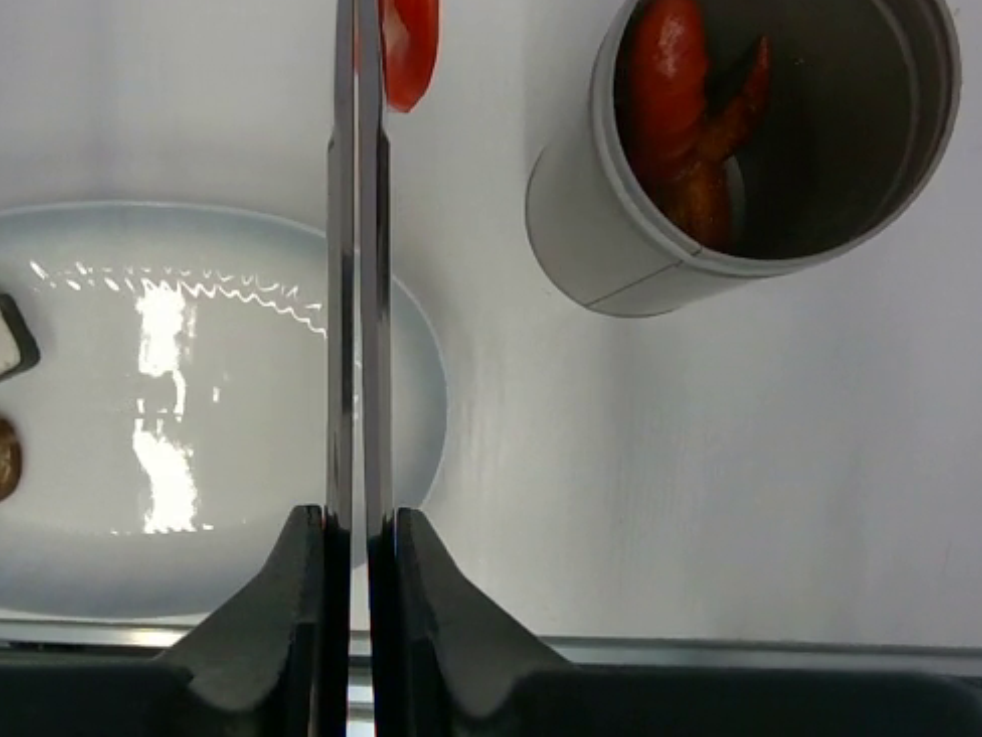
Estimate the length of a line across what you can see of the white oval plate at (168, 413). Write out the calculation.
True size ≈ 19.1 cm
Edges: (56, 206), (56, 613)
Size in pixels = 613 − 206 = 407 px
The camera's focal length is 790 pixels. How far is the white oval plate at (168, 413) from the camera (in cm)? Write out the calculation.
Distance from the camera = focal length × true size / size in pixels = 790 × 19.1 / 407 = 37.1 cm
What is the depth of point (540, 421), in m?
0.389
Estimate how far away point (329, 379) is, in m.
0.370
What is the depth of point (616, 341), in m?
0.385
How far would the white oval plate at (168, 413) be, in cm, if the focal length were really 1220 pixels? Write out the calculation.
Distance from the camera = focal length × true size / size in pixels = 1220 × 19.1 / 407 = 57.3 cm
